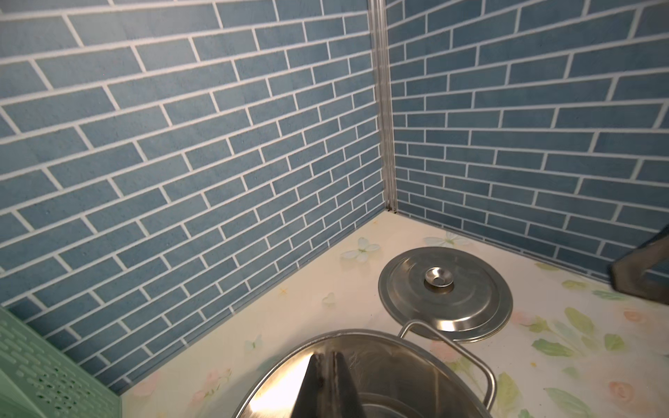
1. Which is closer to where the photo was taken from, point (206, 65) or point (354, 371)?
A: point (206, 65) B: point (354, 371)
B
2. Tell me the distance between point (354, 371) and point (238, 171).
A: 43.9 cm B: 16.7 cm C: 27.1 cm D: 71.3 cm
A
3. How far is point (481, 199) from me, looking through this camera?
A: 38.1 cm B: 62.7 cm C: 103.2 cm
B
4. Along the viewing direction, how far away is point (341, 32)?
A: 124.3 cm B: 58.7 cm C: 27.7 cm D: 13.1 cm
B
